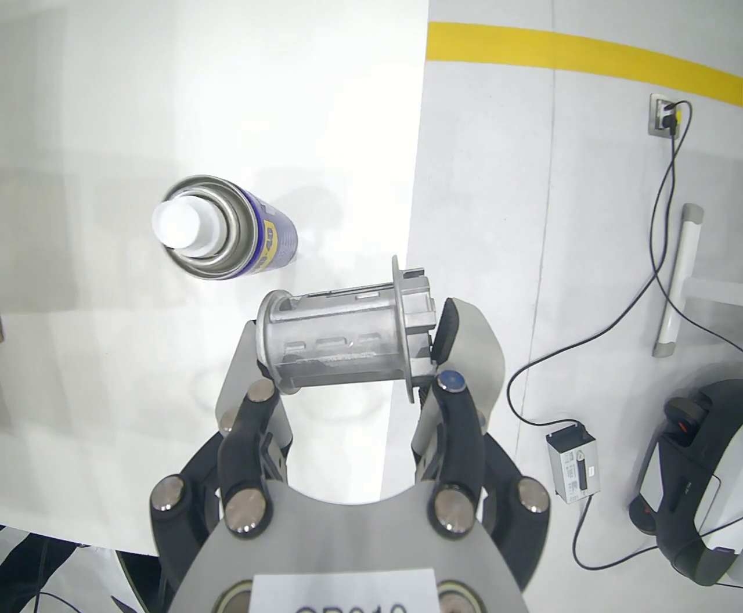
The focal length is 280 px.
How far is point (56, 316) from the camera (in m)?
0.23
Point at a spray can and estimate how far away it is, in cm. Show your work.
Position in the image: (232, 229)
Opposite edges: (198, 277), (248, 193)
Apparent span = √((248 − 198)² + (277 − 193)²) = 98 px
Real span ≈ 4.5 cm
Distance = focal length × real span / apparent span = 280 × 4.5 / 98 = 12.9 cm
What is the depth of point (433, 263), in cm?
77.1
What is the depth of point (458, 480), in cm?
6.6
